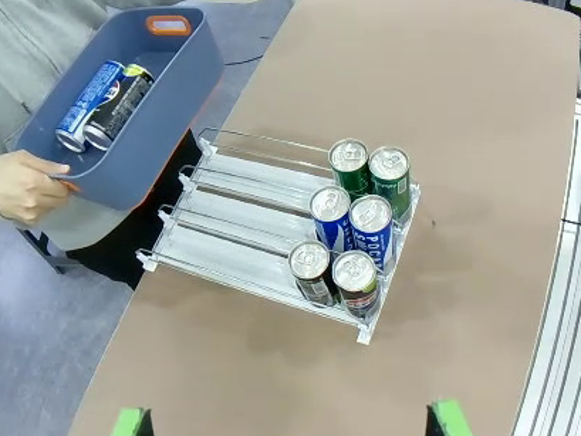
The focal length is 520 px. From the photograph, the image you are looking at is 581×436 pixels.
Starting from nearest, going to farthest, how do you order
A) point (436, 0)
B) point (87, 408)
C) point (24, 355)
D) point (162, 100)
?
point (162, 100), point (87, 408), point (436, 0), point (24, 355)

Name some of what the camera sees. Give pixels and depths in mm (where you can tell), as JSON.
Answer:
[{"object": "black can", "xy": [122, 102]}, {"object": "blue bin", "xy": [169, 124], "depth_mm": 619}, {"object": "blue can", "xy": [93, 102], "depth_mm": 651}, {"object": "dispenser", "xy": [240, 215], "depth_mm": 806}, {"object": "brown bench", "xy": [460, 97], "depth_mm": 837}]

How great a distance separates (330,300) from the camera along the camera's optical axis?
659 mm

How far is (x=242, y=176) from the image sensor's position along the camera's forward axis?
841 mm

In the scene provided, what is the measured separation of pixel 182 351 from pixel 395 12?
2.500 feet

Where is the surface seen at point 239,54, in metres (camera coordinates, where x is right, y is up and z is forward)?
(-0.242, 0.781, 2.354)

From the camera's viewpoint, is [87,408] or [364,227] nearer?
[364,227]

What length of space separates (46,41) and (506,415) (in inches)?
31.33

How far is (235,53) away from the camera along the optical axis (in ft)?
7.772

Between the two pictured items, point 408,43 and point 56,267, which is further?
point 56,267

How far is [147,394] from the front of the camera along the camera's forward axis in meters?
0.700

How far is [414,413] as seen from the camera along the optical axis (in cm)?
61.5

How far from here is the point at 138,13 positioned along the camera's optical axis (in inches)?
27.02

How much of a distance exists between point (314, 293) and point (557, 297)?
43.3cm

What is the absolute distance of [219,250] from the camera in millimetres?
784

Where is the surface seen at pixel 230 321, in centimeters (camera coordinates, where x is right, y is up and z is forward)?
(-8.7, -15.0, 72.9)

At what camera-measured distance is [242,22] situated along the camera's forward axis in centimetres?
248.6

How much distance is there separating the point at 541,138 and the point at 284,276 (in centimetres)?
47.6
